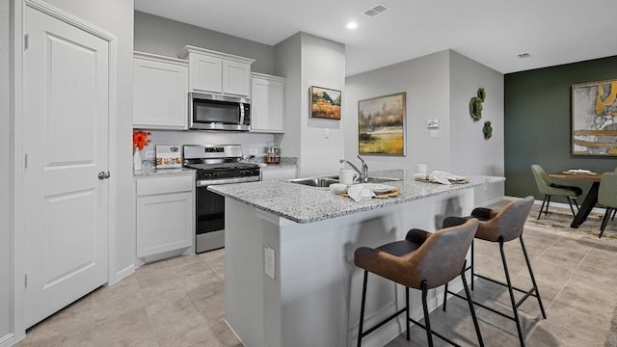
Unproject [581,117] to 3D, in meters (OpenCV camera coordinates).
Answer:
(4.80, -0.99, 5.35)

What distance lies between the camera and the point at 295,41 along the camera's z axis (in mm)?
4078

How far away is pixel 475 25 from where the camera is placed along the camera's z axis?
3791 millimetres

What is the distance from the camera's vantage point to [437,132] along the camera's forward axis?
487 cm

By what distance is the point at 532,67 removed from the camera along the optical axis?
18.9ft

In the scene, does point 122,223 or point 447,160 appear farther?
point 447,160

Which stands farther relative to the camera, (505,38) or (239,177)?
(505,38)

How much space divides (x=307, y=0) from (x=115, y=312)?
10.7ft

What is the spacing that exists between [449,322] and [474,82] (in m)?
4.62

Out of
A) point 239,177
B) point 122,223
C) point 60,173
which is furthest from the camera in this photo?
point 239,177

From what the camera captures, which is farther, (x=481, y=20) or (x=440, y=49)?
(x=440, y=49)

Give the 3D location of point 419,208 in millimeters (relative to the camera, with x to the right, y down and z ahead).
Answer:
(776, 245, 2121)

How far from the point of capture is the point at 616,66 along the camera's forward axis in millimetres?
5020

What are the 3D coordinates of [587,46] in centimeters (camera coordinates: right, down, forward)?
(420, -191, 458)

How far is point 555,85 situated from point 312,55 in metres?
4.78

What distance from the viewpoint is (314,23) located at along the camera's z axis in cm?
371

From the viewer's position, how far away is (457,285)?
8.02 feet

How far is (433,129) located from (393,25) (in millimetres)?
1873

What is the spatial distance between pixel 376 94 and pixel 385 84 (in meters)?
0.25

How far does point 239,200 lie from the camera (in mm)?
1522

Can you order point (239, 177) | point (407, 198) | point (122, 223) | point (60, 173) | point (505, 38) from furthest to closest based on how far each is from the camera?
point (505, 38), point (239, 177), point (122, 223), point (60, 173), point (407, 198)

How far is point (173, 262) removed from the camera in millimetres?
3092

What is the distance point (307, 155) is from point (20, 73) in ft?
9.48
